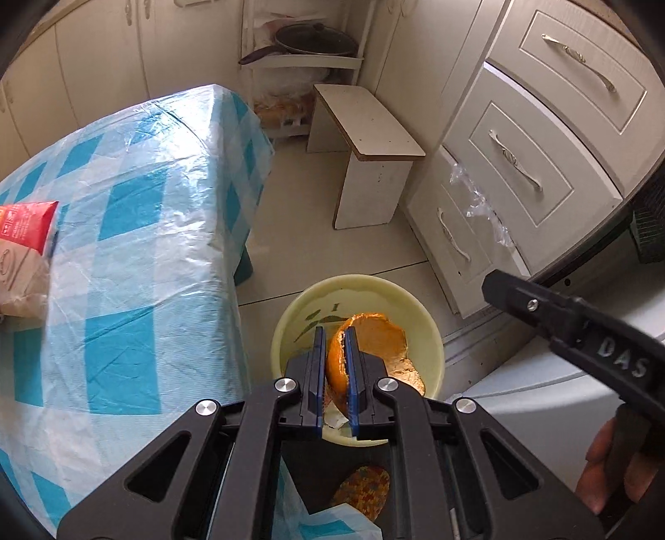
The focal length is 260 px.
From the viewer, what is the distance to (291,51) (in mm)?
533

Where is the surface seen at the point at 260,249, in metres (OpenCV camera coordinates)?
(-0.174, -0.051, 0.615)

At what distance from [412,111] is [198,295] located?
62.8 centimetres

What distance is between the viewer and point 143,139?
16.8 cm

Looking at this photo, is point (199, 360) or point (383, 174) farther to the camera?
point (383, 174)

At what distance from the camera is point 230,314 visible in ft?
0.419

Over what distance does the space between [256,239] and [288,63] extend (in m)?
0.523

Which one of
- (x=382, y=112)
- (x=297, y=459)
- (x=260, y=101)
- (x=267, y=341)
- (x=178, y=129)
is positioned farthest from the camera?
(x=260, y=101)

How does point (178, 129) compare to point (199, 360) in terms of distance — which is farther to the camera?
point (178, 129)

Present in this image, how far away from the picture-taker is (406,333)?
0.357 m

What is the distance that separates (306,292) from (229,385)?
0.695 ft

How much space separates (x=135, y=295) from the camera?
109 mm

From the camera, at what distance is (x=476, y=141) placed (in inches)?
14.73

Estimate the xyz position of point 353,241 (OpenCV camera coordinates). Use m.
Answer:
(0.059, -0.075, 0.672)

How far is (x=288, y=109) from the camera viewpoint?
70.9 centimetres

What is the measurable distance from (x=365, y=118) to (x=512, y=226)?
412 mm

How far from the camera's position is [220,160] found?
17.3 cm

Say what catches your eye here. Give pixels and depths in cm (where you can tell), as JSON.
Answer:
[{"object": "red-and-beige food packet", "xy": [23, 258]}, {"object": "yellow bin", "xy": [432, 332], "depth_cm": 31.0}, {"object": "orange peel", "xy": [383, 338]}]
